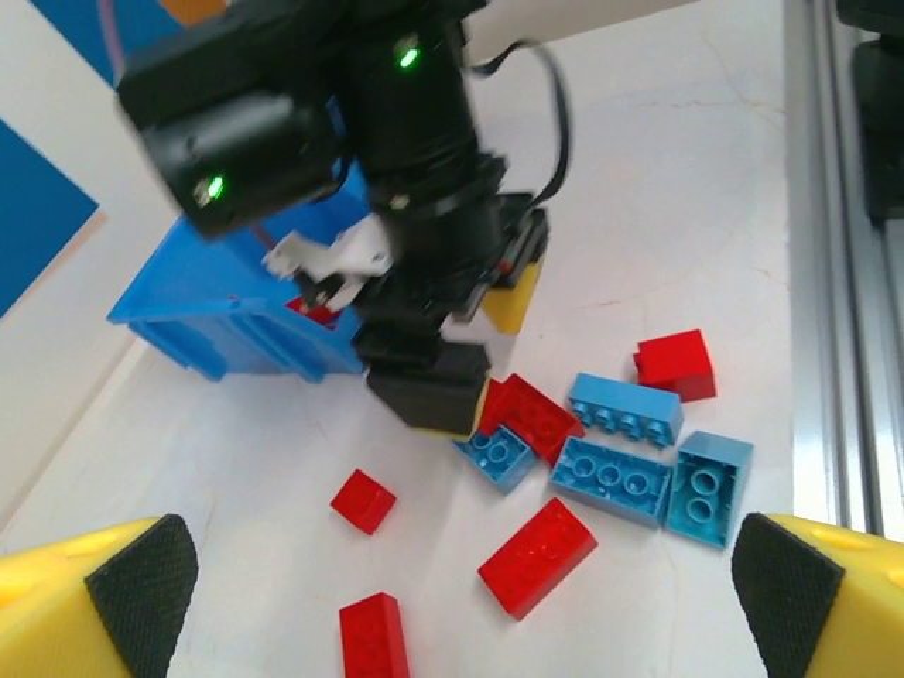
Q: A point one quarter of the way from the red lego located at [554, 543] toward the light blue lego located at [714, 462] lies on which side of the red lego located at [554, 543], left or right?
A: right
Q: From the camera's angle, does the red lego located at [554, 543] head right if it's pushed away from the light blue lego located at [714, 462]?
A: no
